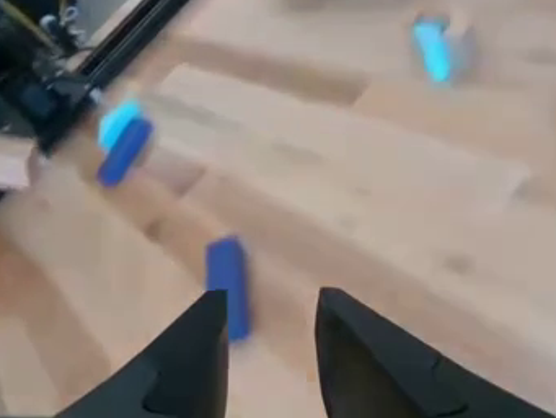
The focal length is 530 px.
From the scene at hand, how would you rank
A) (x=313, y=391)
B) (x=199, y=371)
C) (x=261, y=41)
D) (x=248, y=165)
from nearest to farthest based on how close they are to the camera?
(x=199, y=371) → (x=313, y=391) → (x=248, y=165) → (x=261, y=41)

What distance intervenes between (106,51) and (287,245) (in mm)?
487

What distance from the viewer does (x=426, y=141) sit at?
367 millimetres

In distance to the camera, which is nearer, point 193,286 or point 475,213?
point 475,213

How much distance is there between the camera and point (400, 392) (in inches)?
2.60

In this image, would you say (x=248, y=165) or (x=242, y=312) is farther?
(x=248, y=165)

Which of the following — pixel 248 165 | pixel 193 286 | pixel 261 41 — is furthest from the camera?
pixel 261 41

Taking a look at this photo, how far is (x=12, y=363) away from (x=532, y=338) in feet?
1.318

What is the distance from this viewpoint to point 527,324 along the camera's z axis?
26.8 cm

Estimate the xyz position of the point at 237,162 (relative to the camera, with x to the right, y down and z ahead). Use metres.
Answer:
(-0.036, -0.039, 0.451)

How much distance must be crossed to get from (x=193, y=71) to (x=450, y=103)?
0.311m

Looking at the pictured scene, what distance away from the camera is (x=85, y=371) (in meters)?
0.388

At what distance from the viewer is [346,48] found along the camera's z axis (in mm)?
472

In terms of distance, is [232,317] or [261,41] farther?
[261,41]

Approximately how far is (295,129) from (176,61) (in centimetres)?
24.9

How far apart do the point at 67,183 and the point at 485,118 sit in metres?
0.434

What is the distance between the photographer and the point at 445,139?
0.361m

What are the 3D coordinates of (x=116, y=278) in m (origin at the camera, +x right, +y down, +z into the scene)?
(-0.138, 0.059, 0.437)

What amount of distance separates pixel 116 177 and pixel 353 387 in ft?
1.579

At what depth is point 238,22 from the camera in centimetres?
60.0

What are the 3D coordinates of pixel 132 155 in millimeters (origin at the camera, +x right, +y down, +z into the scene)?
(-151, -55, 536)

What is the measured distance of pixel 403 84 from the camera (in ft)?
1.346

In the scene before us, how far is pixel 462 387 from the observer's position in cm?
6.7
